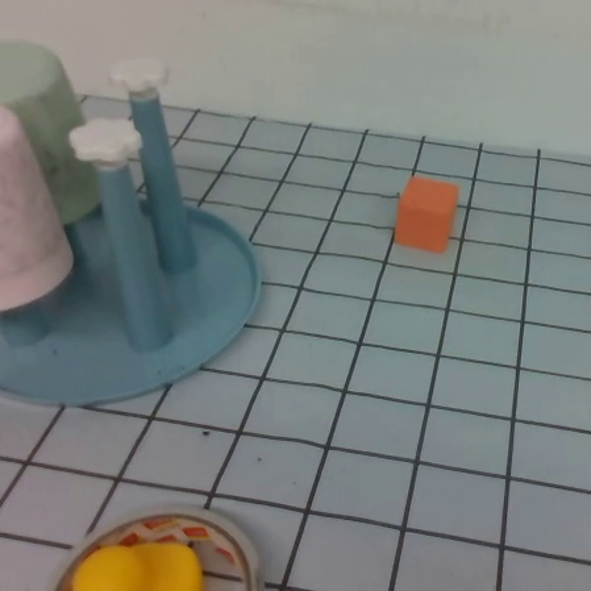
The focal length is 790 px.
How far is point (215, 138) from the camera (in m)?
0.642
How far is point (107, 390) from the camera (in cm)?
43.5
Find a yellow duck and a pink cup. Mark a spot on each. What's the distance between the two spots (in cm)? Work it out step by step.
Yellow duck: at (148, 565), depth ≈ 32.7 cm
Pink cup: at (36, 256), depth ≈ 40.2 cm
Offset in the image plane ≈ 15.2 cm
Depth offset = 40.2 − 32.7 = 7.5 cm
Straight-line distance = √(offset in the image plane² + depth offset²) = √(15.2² + 7.5²) = 16.9 cm
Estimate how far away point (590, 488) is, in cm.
41.1
